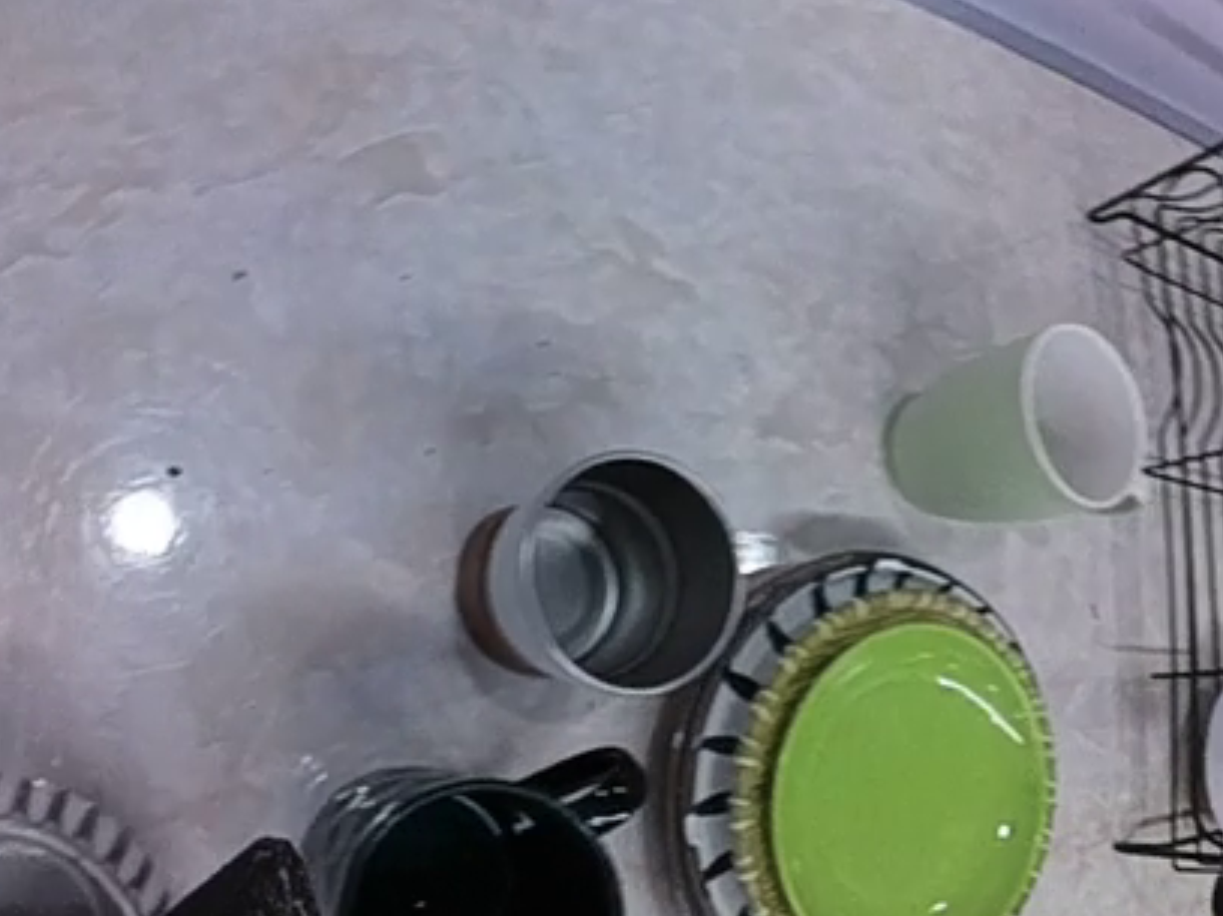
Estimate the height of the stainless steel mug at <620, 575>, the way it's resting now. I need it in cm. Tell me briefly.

It stands 7.5 cm high.

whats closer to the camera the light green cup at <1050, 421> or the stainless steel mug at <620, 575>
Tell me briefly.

The stainless steel mug is in front.

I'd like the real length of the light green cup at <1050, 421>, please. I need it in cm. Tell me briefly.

Estimated 12.3 cm.

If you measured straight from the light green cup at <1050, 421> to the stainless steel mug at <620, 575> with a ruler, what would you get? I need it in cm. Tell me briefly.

Approximately 21.1 cm.

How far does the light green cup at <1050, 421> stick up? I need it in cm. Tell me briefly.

Its top is 10.4 cm up.

